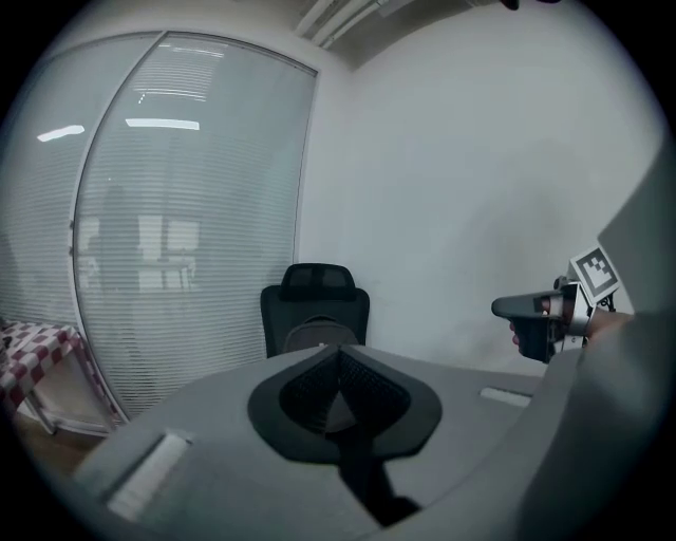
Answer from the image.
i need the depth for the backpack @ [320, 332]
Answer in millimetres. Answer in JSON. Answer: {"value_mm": 641}
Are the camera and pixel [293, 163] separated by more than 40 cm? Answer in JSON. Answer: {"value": true}
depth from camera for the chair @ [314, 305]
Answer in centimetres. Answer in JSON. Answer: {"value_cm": 75.1}
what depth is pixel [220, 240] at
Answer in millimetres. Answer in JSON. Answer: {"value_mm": 593}
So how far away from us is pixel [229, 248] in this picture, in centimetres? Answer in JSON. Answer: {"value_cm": 62.3}
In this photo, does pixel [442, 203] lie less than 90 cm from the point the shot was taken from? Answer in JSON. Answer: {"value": true}
